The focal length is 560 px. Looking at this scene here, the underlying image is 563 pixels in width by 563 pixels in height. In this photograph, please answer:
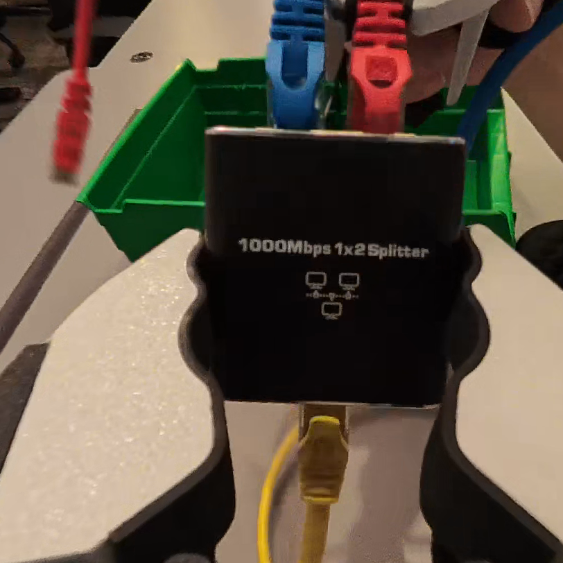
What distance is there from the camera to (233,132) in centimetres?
11.7

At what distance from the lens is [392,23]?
0.352 feet

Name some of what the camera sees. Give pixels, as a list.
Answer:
- yellow cord (319,469)

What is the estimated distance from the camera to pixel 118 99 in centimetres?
72.0

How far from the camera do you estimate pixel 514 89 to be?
0.946 feet

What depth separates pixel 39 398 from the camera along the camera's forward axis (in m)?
0.084

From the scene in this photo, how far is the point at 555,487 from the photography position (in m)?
0.066

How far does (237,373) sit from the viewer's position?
0.124m

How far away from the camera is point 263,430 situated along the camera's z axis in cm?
36.0
